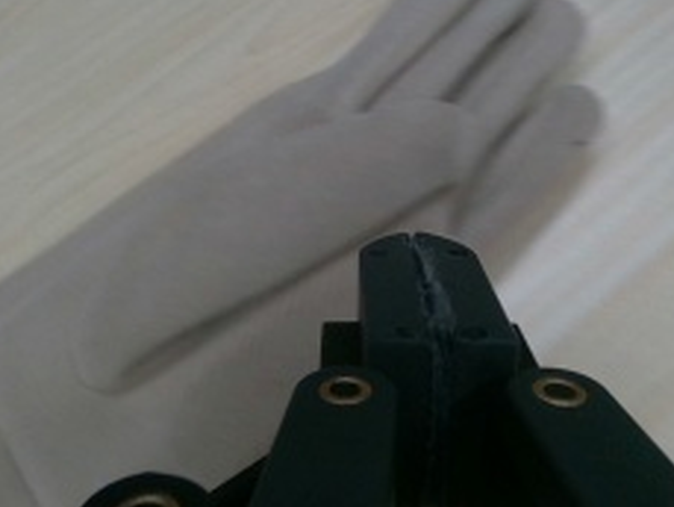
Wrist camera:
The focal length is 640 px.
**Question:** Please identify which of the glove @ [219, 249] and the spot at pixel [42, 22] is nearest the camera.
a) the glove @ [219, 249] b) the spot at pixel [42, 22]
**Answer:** a

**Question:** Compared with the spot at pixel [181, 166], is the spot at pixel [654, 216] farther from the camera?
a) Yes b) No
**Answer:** b

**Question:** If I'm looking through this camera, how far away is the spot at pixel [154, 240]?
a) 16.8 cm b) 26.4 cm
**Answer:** a

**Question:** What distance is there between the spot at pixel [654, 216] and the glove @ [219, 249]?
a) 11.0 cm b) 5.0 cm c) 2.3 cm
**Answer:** a

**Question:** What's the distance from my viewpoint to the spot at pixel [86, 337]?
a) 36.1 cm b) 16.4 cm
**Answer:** b

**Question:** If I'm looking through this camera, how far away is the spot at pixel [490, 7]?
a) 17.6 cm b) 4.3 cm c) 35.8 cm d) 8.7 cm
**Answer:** a

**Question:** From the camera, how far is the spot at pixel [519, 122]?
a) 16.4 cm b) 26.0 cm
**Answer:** a

